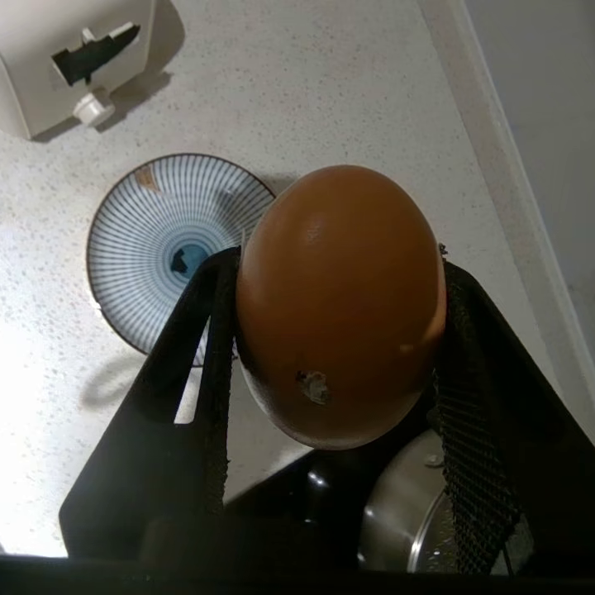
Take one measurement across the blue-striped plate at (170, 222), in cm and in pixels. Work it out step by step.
Physical size ~ 15.4 cm
Edges: (100, 304), (224, 160)
Size in pixels = sqrt((224 - 100)**2 + (304 - 160)**2) = 190 px
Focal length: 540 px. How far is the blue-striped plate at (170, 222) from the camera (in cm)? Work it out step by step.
Depth = focal length * physical size / size in pixels = 540 * 15.4 / 190 = 43.8 cm
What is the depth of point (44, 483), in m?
0.417
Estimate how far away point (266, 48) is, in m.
0.475
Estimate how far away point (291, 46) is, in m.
0.483
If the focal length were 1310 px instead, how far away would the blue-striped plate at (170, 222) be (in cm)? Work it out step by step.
Depth = focal length * physical size / size in pixels = 1310 * 15.4 / 190 = 106.2 cm
